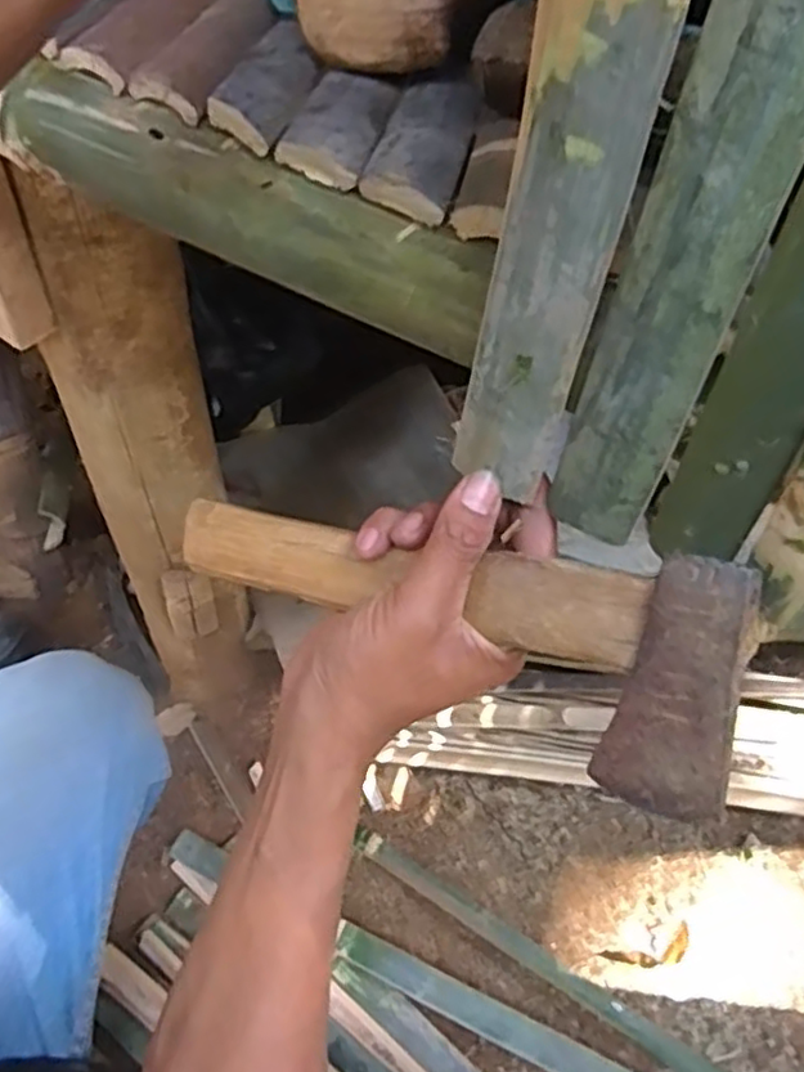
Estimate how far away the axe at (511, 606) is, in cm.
34.8
